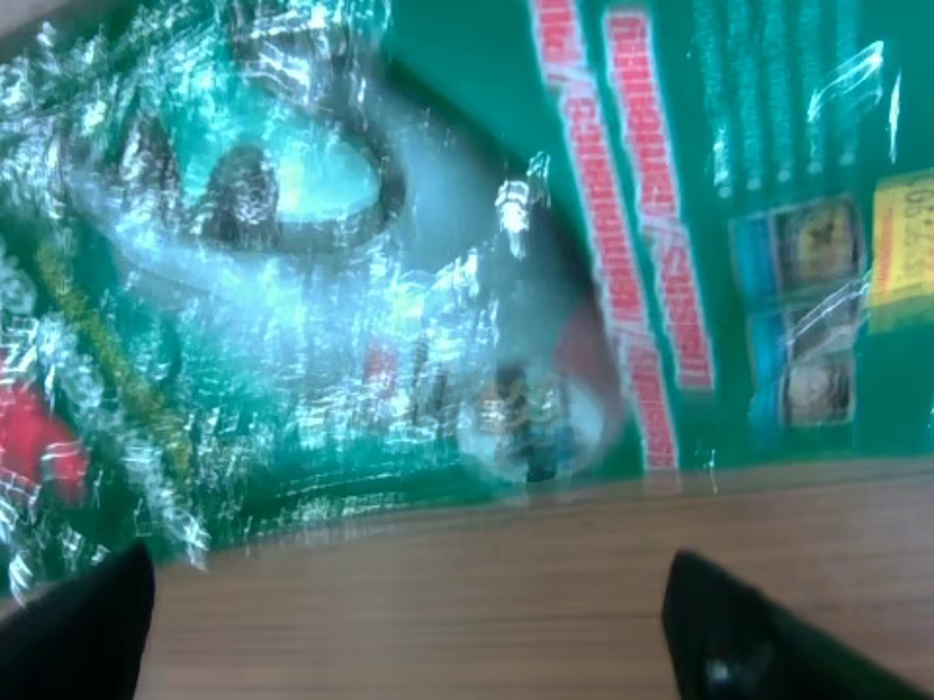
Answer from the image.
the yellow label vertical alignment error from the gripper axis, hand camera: 2.0 inches up
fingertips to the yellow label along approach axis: 1.3 inches
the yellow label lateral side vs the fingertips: right
